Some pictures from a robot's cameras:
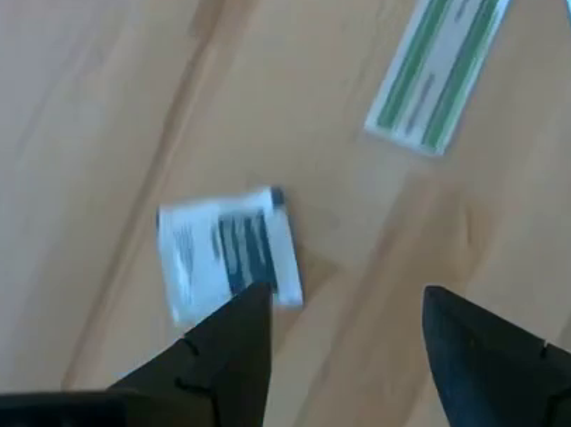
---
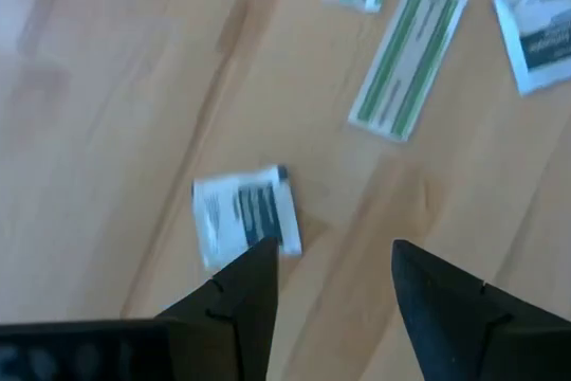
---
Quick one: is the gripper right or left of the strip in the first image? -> Left
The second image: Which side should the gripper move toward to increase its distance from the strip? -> Left
